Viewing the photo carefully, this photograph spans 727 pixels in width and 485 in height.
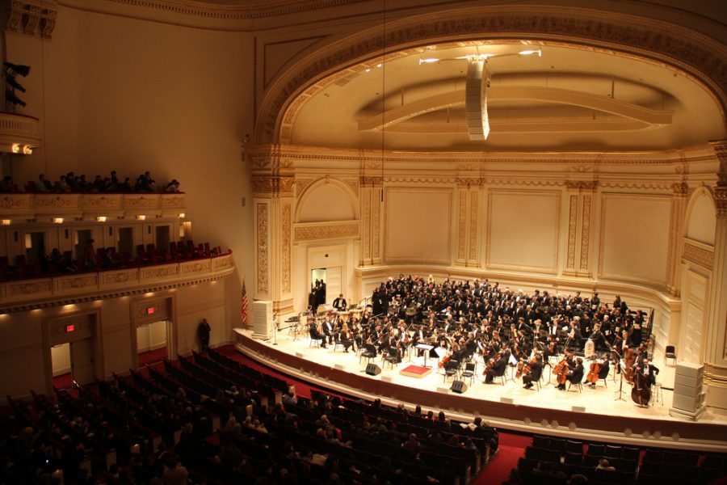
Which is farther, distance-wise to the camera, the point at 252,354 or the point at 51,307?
the point at 252,354

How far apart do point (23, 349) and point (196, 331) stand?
516cm

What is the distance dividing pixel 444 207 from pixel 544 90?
25.2 feet

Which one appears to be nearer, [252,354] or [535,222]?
[252,354]

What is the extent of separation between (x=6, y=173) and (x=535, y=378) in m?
14.4

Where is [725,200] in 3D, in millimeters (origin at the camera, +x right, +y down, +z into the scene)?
(7963, -914, 12297)

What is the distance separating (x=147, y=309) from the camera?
16.7m

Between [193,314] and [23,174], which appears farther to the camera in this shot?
[193,314]

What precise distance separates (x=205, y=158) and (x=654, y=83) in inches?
557

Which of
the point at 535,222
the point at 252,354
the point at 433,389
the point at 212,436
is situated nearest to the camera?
the point at 212,436

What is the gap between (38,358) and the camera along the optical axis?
14305 mm

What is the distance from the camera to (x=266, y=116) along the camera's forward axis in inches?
731

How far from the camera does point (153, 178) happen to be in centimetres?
1733

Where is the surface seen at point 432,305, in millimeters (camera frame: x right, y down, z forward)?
(2394, 2170, 19391)

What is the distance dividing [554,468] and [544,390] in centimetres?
487

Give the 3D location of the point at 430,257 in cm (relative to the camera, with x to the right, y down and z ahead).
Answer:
(287, 64, 2384)

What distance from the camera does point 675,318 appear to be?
16484 millimetres

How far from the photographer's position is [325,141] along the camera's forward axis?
838 inches

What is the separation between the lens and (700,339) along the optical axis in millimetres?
14078

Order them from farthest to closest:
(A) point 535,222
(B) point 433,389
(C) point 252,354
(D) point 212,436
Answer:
(A) point 535,222 → (C) point 252,354 → (B) point 433,389 → (D) point 212,436

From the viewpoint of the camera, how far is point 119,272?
15.3 metres

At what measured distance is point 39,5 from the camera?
571 inches

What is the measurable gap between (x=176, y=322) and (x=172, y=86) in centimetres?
737
